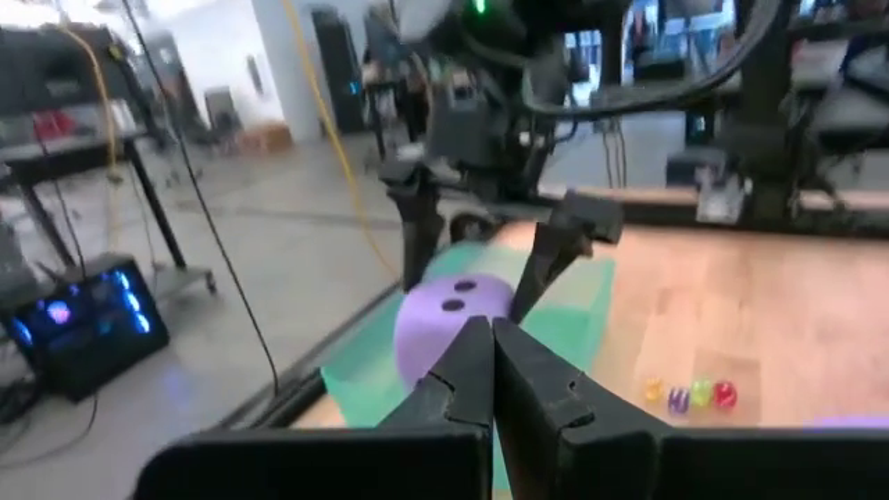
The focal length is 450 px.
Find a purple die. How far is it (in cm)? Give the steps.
Pixel: (449, 299)
Opposite edges: (394, 353), (491, 276)
Span in the image = sqrt((491 - 394)^2 + (353 - 276)^2) = 124 px
Actual span ≈ 8.9 cm
Distance from the camera = focal length * actual span / span in the image = 450 * 8.9 / 124 = 32.3 cm
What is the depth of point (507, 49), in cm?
29.5
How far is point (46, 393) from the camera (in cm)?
200.5
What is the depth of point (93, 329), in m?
2.008
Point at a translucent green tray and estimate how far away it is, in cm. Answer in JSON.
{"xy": [566, 320], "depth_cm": 48.4}
